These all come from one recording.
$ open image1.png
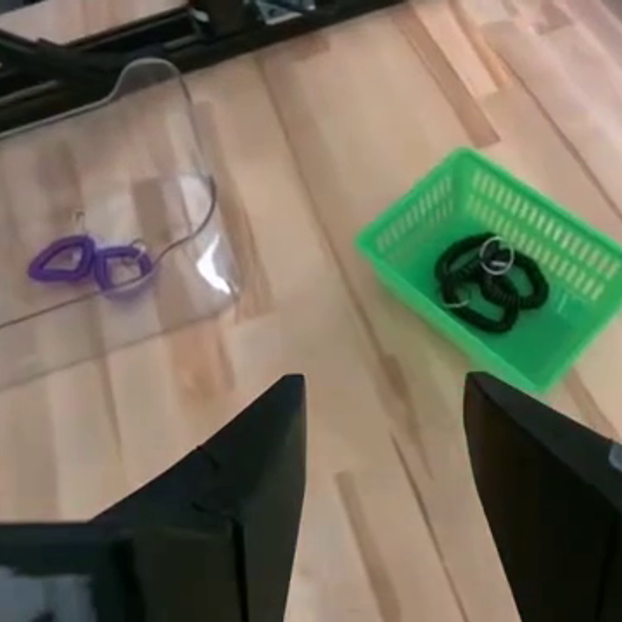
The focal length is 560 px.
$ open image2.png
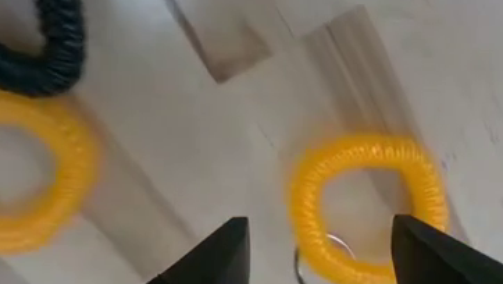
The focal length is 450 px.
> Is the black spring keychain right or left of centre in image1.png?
right
